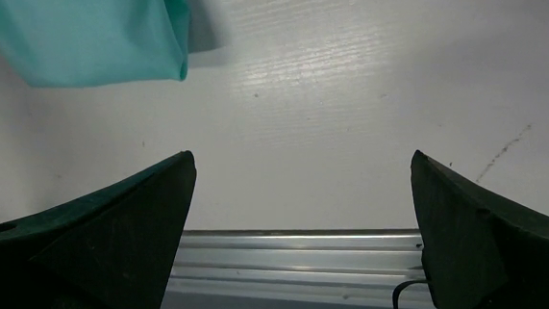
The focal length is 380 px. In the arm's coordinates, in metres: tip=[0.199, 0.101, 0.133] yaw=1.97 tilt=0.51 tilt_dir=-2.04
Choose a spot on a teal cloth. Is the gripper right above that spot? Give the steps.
Teal cloth: pixel (93, 13)
Going straight down, the gripper lands at: (372, 58)
Gap right in the image ≈ -0.187 m
Gap up in the image ≈ 0.027 m
Image right, in the arm's axes = (cos(yaw), sin(yaw)) = (cos(1.97), sin(1.97)) = (-0.389, 0.921)
Image up, in the arm's axes = (-sin(yaw), cos(yaw)) = (-0.921, -0.389)
Move = gap right · image right + gap up · image up = -0.187 · (-0.389, 0.921) + 0.027 · (-0.921, -0.389) = (0.048, -0.183) m
Target = tip + move = (0.199, 0.101) + (0.048, -0.183) = (0.247, -0.082) m
Distance to move = √(0.048² + (-0.183)²) = 0.189 m
Lined up (within 0.02 m)? 0.189 ≥ 0.02, so no
